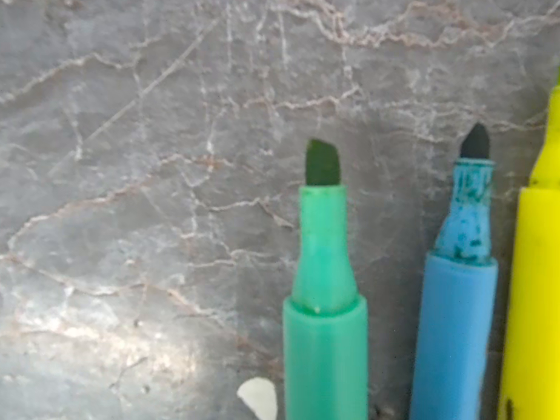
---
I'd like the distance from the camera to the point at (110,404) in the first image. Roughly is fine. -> 10 centimetres
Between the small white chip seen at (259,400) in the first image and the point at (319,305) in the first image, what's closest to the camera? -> the point at (319,305) in the first image
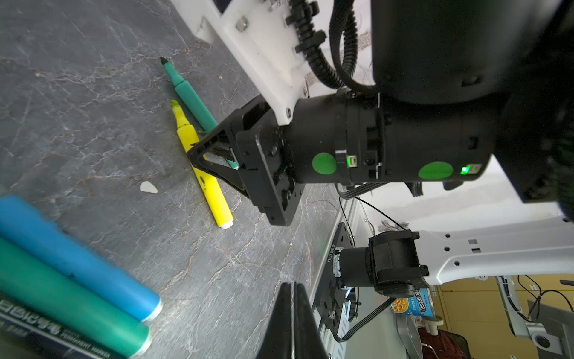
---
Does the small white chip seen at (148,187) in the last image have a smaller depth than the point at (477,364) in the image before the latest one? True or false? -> false
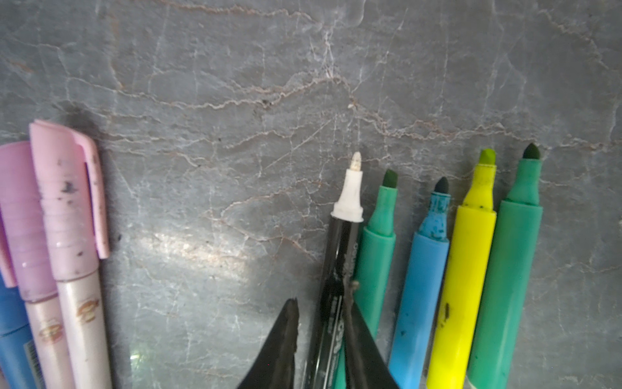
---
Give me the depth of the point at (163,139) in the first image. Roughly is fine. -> 9 centimetres
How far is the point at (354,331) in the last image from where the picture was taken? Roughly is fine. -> 7 centimetres
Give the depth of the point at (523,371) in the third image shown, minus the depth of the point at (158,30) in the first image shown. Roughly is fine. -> 4 centimetres
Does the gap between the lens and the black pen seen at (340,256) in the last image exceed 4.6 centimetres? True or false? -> true
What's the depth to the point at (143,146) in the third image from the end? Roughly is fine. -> 9 centimetres
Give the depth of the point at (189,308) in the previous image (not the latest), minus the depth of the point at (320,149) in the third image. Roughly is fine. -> 6 centimetres
